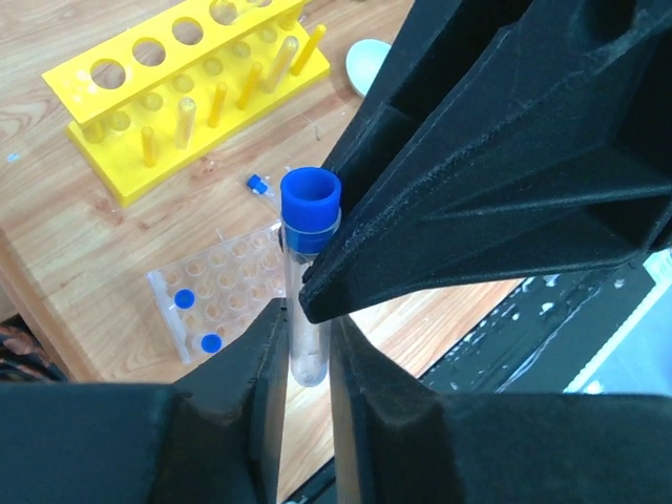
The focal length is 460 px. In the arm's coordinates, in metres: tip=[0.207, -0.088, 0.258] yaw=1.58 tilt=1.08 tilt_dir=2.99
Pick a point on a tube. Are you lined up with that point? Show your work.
Tube: pixel (310, 184)
Going straight down, the gripper lands at: (228, 328)
Gap right in the picture ≈ -0.016 m, after correcting for the viewing angle (in raw pixels, the point is right of the landing spot)
Gap up in the picture ≈ 0.024 m
Picture right, in the arm's axes = (cos(yaw), sin(yaw)) = (cos(1.58), sin(1.58)) = (-0.009, 1.000)
Picture up, in the arm's axes = (-sin(yaw), cos(yaw)) = (-1.000, -0.009)
Move = gap right × picture right + gap up × picture up = -0.016 × (-0.009, 1.000) + 0.024 × (-1.000, -0.009) = (-0.024, -0.016) m
Target = tip + move = (0.207, -0.088) + (-0.024, -0.016) = (0.183, -0.104) m
Length of the move = √((-0.024)² + (-0.016)²) = 0.029 m
Lined up (within 0.02 m)? 0.029 ≥ 0.02, so no
